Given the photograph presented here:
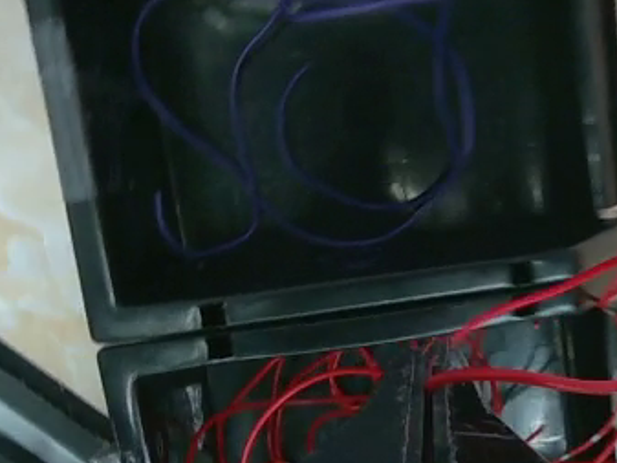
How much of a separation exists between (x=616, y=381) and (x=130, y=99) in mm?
187

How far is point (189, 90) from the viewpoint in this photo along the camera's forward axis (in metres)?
0.277

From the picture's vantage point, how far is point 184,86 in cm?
27.7

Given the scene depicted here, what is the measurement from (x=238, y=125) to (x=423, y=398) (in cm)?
18.6

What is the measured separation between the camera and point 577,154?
0.236 m

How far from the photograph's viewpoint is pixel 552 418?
0.906ft

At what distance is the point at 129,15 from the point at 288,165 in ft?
0.242

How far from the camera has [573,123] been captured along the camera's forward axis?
0.237 meters

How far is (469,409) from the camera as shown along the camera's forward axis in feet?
0.336

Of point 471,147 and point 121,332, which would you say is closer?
point 121,332

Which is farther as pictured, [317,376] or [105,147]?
[317,376]

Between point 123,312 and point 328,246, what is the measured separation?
9.5 centimetres

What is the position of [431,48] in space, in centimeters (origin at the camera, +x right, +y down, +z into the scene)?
(4.7, -6.9, 27.0)

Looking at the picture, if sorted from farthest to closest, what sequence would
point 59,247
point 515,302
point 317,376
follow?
point 59,247 > point 317,376 > point 515,302

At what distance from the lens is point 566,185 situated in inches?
9.80

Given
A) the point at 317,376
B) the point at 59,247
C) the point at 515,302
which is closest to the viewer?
the point at 515,302

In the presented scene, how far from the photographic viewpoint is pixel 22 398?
296 millimetres

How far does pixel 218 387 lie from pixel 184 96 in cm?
10.8

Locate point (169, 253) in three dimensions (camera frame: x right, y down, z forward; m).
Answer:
(-0.047, 0.008, 0.260)

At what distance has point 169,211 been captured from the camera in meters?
0.271

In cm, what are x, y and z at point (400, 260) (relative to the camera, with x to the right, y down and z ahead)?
(2.9, 0.9, 22.6)

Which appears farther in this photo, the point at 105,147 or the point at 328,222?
the point at 328,222

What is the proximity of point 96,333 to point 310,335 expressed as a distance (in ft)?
0.192
